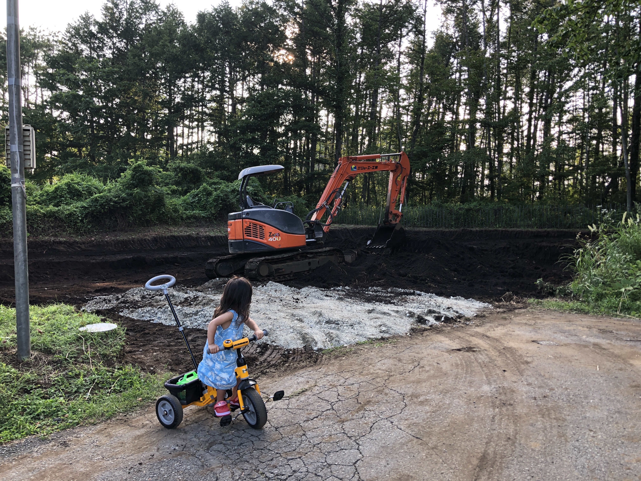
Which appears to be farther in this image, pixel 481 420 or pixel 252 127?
pixel 252 127

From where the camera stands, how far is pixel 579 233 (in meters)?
9.77

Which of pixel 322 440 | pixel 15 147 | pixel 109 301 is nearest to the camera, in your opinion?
pixel 322 440

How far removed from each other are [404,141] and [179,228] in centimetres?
1806

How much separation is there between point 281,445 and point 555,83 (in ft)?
91.9

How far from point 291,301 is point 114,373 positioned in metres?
3.75

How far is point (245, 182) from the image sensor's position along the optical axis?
32.4 ft

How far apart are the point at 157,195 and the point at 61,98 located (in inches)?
636

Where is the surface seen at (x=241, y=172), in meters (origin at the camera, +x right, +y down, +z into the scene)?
(-1.61, -1.38, 8.95)

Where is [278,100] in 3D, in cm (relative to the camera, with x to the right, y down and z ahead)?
(-261, -876, 2744)

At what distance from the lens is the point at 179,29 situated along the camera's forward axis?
111 feet

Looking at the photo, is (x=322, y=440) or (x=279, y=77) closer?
(x=322, y=440)

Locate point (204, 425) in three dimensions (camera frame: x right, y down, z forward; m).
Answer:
(-0.93, 1.47, 3.50)

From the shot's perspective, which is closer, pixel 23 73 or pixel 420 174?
pixel 420 174

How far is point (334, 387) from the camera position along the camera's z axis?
420 centimetres

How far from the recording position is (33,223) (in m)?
14.2

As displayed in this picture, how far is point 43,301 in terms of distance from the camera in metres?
8.39

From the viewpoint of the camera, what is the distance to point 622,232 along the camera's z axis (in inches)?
335

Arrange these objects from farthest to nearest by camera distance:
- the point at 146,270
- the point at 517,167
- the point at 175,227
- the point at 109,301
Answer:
the point at 517,167, the point at 175,227, the point at 146,270, the point at 109,301

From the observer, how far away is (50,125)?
29422 millimetres

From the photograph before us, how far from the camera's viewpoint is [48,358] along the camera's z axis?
4.49 meters

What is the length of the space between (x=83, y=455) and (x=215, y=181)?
20178 mm

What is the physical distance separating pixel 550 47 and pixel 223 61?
91.5 feet
